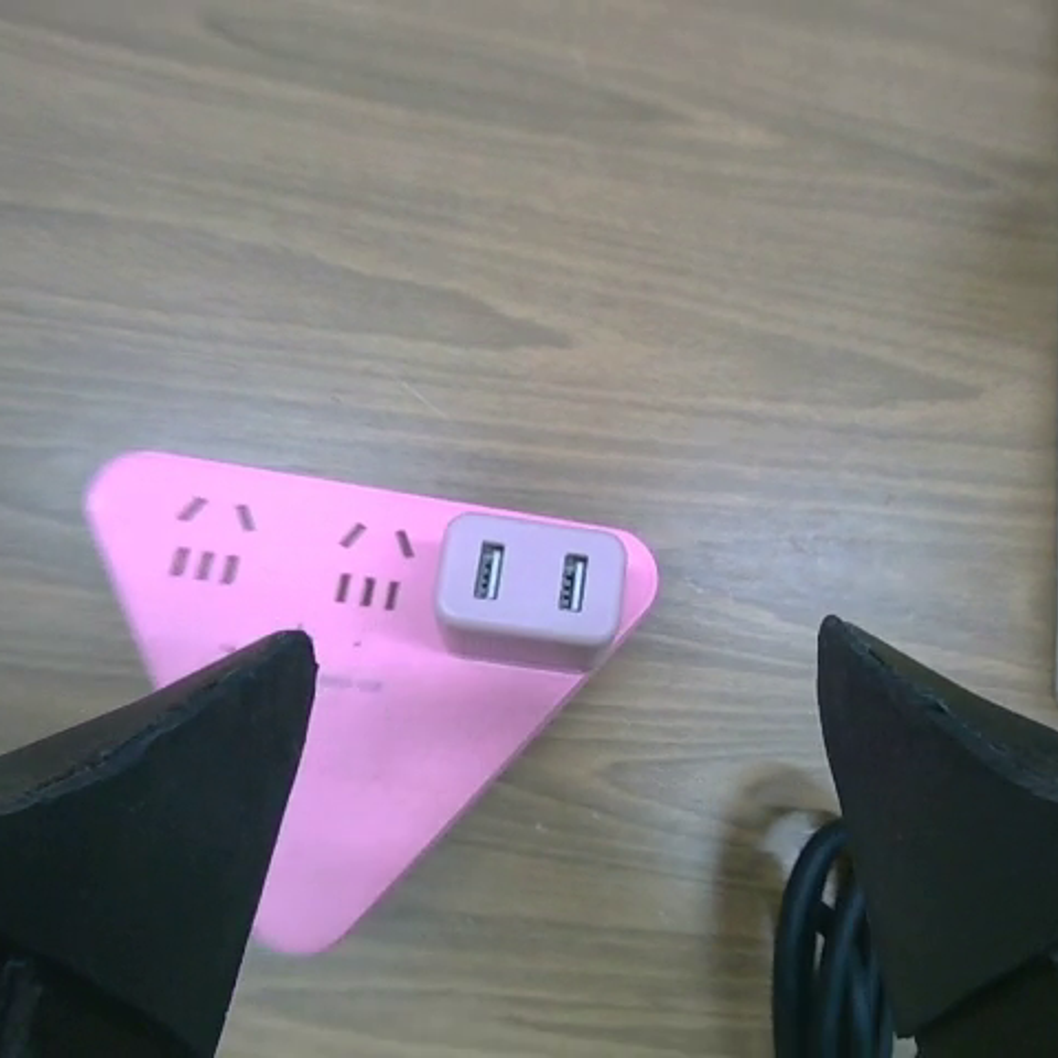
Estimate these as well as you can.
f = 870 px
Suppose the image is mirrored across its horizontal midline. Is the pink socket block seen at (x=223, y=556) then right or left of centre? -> left
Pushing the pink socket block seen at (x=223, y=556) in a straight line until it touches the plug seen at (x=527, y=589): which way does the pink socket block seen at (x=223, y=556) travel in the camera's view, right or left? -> right
